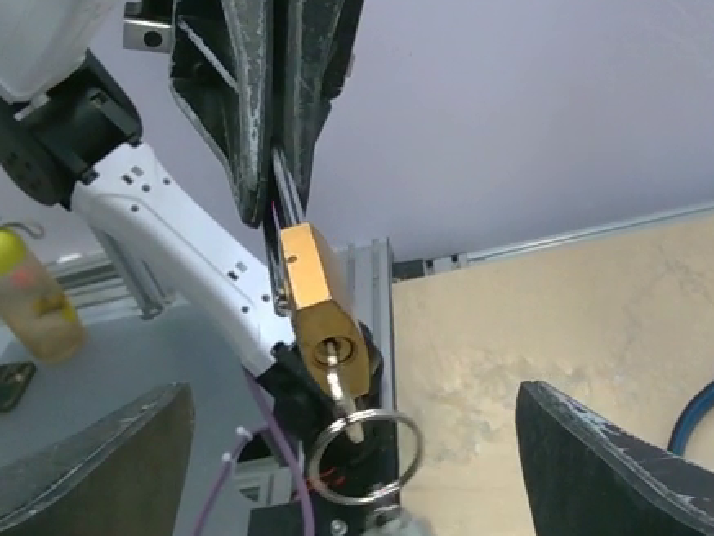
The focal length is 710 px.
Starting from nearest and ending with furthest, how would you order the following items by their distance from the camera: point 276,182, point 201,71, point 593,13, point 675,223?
point 276,182 < point 201,71 < point 593,13 < point 675,223

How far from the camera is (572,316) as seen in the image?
0.686 meters

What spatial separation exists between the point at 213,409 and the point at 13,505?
0.652 m

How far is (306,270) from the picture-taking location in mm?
140

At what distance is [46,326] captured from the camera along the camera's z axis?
827 millimetres

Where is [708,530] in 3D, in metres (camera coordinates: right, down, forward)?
(0.035, 0.026, 0.069)

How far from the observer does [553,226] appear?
0.833 metres

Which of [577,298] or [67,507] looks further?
[577,298]

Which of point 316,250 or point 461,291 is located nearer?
point 316,250

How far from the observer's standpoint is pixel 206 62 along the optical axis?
225 millimetres

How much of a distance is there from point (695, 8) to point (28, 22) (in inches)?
23.12

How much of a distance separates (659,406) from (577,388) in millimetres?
69

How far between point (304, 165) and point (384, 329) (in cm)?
56.5

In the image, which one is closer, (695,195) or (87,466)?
(87,466)

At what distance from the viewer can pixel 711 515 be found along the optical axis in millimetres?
75

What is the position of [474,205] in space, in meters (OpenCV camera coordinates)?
(0.136, -0.072, 0.819)

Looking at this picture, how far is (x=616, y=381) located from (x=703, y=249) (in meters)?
0.191

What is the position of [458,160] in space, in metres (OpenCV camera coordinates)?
(0.112, -0.118, 0.783)

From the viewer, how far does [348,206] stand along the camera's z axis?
0.824 metres

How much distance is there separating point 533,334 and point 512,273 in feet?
0.308

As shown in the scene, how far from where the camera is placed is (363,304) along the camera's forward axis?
77.7 cm

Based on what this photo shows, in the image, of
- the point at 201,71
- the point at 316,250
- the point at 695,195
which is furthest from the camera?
the point at 695,195

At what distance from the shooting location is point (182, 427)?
136 mm
